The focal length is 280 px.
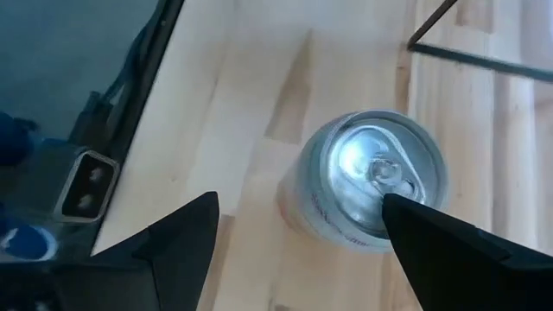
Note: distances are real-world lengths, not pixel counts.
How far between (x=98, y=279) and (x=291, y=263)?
18.9cm

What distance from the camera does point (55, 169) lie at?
6.40 inches

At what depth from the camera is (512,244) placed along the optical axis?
67mm

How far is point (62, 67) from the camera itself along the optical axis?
0.23 meters

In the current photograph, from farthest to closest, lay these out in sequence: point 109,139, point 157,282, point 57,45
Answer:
point 57,45, point 109,139, point 157,282

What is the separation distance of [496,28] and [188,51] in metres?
0.32

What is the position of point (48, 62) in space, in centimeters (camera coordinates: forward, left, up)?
(23.0, 19.3, 7.7)

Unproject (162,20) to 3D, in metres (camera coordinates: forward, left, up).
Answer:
(0.253, 0.109, 0.123)

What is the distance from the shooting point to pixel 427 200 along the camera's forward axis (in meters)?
0.11

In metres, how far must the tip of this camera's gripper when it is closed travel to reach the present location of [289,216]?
0.12

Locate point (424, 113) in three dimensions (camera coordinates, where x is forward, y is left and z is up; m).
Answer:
(0.264, -0.135, 0.039)

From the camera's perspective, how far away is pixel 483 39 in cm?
29.4

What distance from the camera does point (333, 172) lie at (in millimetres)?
107

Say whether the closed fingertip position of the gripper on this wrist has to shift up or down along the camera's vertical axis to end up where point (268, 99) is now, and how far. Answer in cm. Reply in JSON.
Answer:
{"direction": "up", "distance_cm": 6.7}

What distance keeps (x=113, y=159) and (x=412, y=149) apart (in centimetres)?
20.6

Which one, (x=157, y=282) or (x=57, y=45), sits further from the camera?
(x=57, y=45)

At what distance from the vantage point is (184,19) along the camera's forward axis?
0.26 meters

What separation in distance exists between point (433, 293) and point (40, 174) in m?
0.20

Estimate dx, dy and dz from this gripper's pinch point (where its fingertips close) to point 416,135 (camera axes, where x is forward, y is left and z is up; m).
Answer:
(0.009, -0.046, 0.027)

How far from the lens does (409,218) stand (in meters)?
0.09

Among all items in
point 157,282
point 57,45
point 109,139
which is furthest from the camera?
point 57,45

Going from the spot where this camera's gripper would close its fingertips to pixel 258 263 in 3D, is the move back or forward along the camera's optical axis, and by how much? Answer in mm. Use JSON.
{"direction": "forward", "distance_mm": 105}

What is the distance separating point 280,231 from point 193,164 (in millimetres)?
88

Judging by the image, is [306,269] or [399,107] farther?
[399,107]

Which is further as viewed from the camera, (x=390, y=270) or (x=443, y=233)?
(x=390, y=270)

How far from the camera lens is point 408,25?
0.29 metres

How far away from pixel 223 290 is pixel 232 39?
0.21m
